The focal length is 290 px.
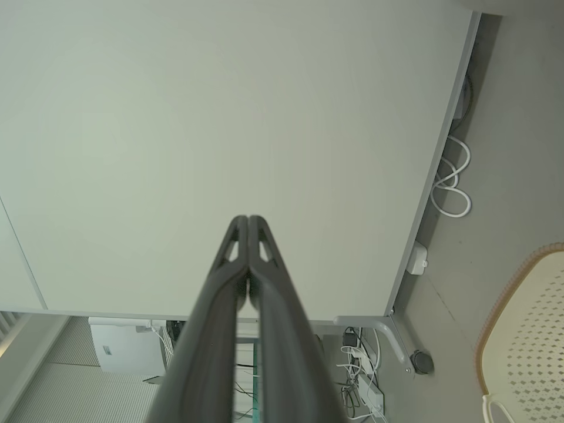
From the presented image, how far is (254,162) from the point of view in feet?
2.346

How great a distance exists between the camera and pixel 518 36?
58.9 centimetres

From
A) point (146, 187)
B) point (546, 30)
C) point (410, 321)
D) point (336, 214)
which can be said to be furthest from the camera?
point (410, 321)

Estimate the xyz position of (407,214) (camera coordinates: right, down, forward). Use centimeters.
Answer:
(33.9, 0.9, 82.1)

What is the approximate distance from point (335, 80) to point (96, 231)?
741 mm

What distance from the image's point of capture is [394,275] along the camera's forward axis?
3.034 ft

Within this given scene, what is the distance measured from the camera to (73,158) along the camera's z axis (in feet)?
2.158

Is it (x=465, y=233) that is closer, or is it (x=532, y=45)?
(x=532, y=45)

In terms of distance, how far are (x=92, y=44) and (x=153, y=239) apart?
0.502 meters

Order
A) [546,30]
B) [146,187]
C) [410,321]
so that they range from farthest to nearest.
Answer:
[410,321] > [146,187] > [546,30]

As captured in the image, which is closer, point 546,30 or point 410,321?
point 546,30

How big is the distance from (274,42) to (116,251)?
0.703 m

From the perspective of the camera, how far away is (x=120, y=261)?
82.3 centimetres

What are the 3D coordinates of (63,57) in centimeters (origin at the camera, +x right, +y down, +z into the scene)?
(-46.9, -33.4, 55.5)

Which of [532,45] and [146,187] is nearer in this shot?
[532,45]

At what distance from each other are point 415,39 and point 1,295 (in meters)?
1.400

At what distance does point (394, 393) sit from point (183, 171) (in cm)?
110.0

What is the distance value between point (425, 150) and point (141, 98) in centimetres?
68.6

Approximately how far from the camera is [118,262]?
82.5 centimetres

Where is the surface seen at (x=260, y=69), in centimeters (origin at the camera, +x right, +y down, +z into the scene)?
(-4.8, -30.9, 61.6)

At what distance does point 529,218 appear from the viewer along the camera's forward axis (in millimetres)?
575

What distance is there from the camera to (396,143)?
2.367ft

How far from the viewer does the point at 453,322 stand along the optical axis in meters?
0.788
